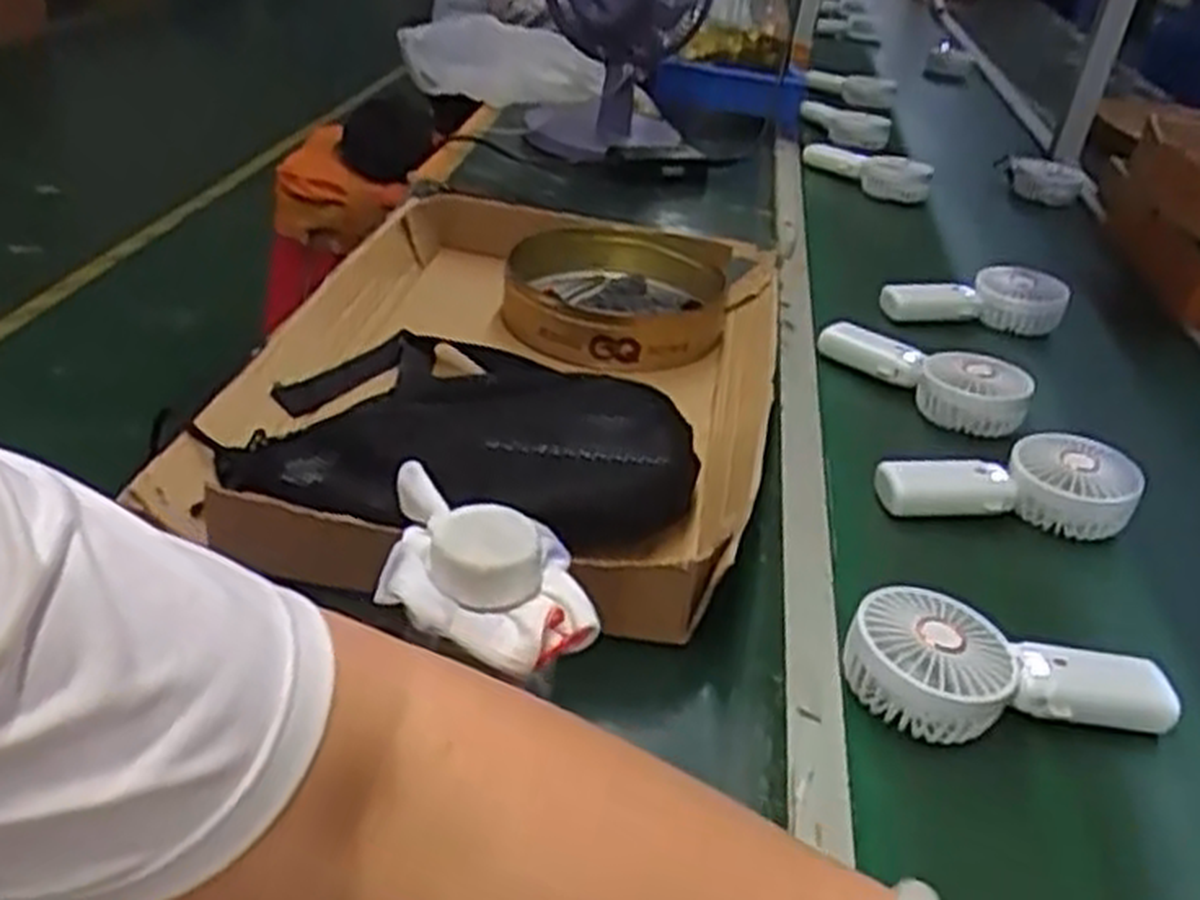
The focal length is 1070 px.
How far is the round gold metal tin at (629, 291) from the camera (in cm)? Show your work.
Endpoints: (503, 286), (726, 312)
True size ≈ 19.0 cm
Size in the image = √((726 − 503)² + (312 − 286)²) = 225 px
Distance from the camera = focal length × true size / size in the image = 1070 × 19.0 / 225 = 90.4 cm
